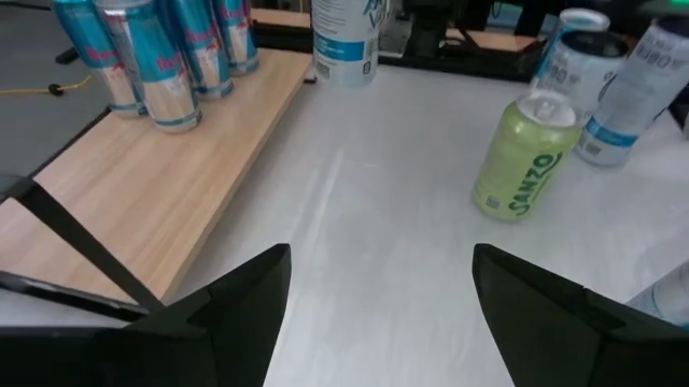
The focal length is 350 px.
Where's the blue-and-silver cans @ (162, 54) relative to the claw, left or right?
left
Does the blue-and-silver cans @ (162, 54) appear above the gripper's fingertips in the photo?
yes
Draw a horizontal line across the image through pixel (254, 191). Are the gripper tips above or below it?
below
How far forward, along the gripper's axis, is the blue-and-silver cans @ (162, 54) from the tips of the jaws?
25.4 cm
